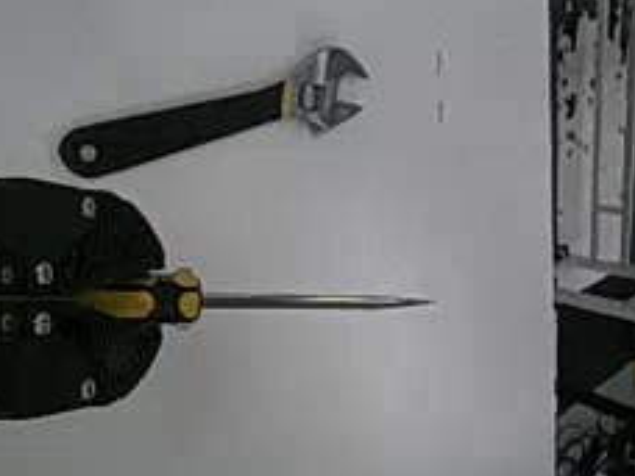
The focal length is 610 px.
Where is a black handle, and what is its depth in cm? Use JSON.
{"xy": [107, 148], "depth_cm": 30.5}
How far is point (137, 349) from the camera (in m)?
0.183
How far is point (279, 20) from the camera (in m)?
0.357
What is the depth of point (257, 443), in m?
0.415
